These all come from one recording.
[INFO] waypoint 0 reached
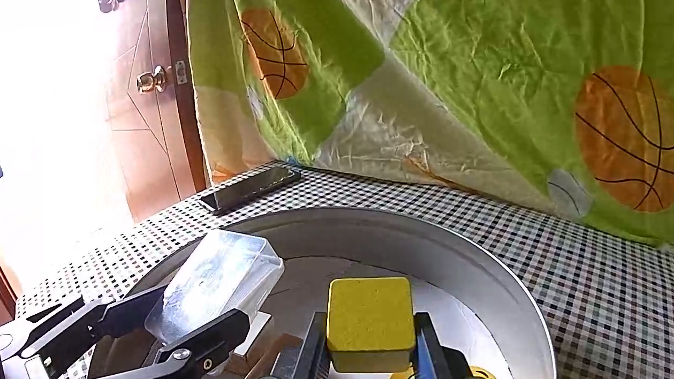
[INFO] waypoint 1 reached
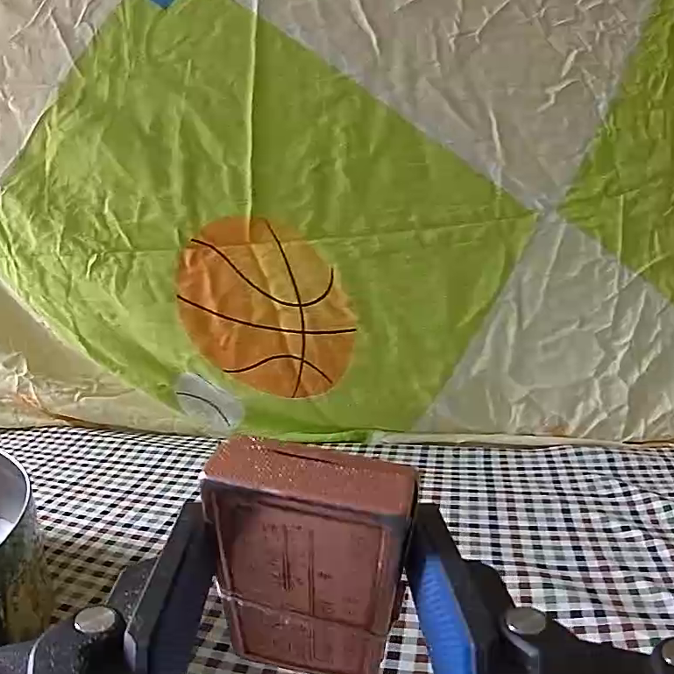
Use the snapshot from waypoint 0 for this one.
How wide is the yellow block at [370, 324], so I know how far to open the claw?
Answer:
~1.1 inches
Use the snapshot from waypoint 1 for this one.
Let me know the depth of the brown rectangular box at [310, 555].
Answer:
~4.2 inches
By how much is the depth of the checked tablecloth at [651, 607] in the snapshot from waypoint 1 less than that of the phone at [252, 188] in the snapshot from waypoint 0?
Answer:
9.7 inches
